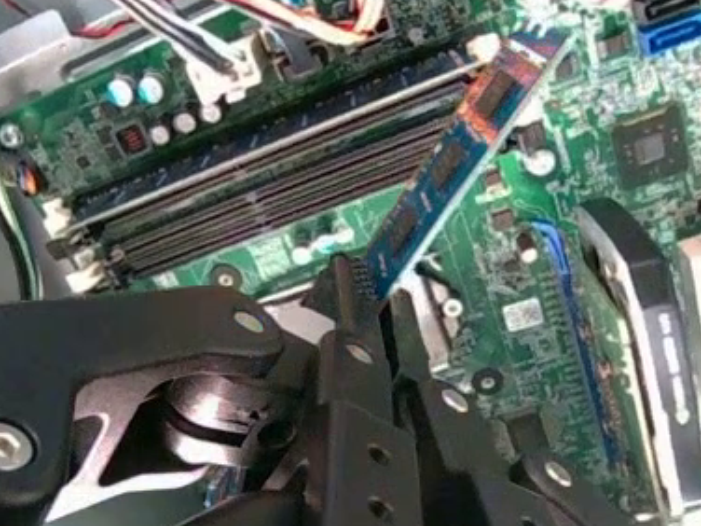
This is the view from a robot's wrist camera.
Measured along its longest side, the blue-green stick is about 0.060 m.
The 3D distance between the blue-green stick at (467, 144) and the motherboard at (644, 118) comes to 0.108 m.
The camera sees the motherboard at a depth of 0.228 m.
